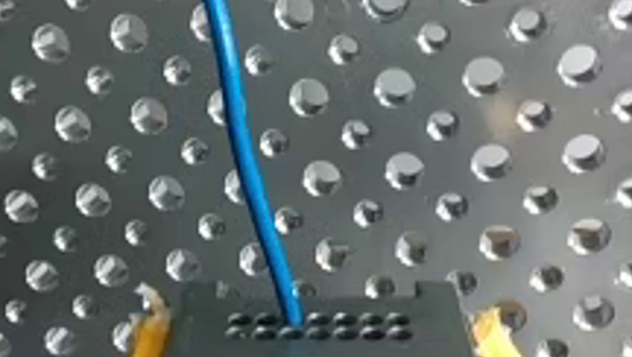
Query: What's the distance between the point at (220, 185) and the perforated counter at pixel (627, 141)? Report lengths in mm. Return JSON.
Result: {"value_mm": 95}
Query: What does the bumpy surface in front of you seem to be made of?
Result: Shiny metal
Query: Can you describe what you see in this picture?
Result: A blue cable runs down to a dark connector-like part with two rows of small bumps, with yellowish pieces on either side, over a grey surface covered in shiny round bumps.
